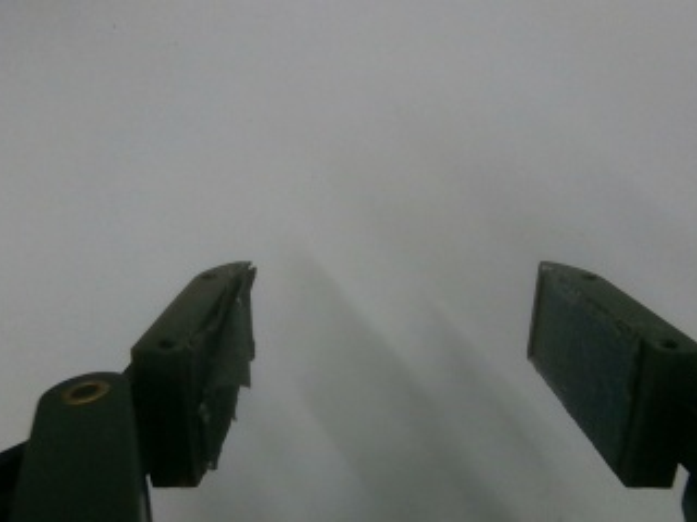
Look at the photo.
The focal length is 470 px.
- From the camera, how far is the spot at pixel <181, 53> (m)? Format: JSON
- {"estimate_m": 0.18}
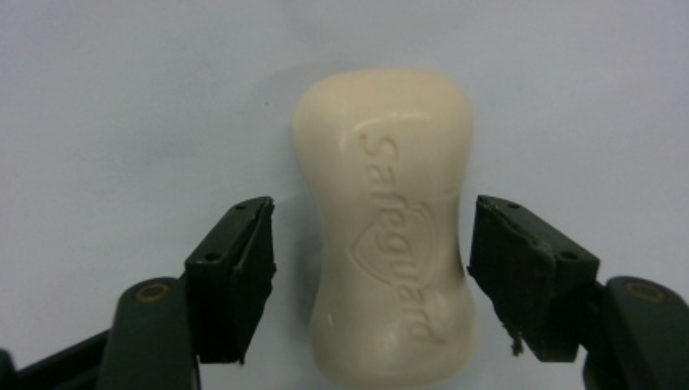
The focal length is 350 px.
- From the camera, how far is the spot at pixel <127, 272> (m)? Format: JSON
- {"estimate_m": 0.11}
